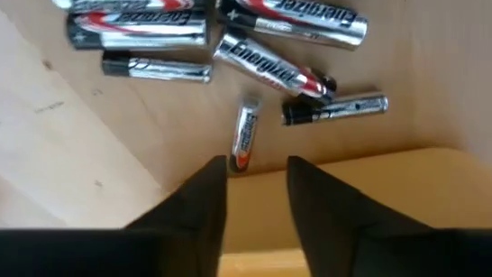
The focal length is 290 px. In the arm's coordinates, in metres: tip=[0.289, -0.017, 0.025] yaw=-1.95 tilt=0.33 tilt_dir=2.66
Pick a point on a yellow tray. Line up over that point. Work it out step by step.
Yellow tray: at (396, 196)
Spot straight below the gripper: (261, 113)
Error right in the image ≈ 0.053 m
Error up in the image ≈ -0.010 m
Image right, in the arm's axes = (cos(yaw), sin(yaw)) = (cos(-1.95), sin(-1.95)) = (-0.370, -0.929)
Image up, in the arm's axes = (-sin(yaw), cos(yaw)) = (0.929, -0.370)
Move = error right × image right + error up × image up = 0.053 × (-0.370, -0.929) + (-0.010) × (0.929, -0.370) = (-0.029, -0.046) m
Goal = tip + move = (0.289, -0.017) + (-0.029, -0.046) = (0.260, -0.063) m
Length of the move = √((-0.029)² + (-0.046)²) = 0.054 m
Lined up before moving (within 0.02 m)? 0.054 ≥ 0.02, so no
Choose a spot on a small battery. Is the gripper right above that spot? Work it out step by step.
Small battery: at (245, 133)
Spot straight below the gripper: (261, 113)
Error right in the image ≈ -0.007 m
Error up in the image ≈ -0.009 m
Image right, in the arm's axes = (cos(yaw), sin(yaw)) = (cos(-1.95), sin(-1.95)) = (-0.370, -0.929)
Image up, in the arm's axes = (-sin(yaw), cos(yaw)) = (0.929, -0.370)
Move = error right × image right + error up × image up = -0.007 × (-0.370, -0.929) + (-0.009) × (0.929, -0.370) = (-0.006, 0.010) m
Goal = tip + move = (0.289, -0.017) + (-0.006, 0.010) = (0.283, -0.007) m
Length of the move = √((-0.006)² + 0.010²) = 0.012 m
Lined up (within 0.02 m)? 0.012 < 0.02, so yes
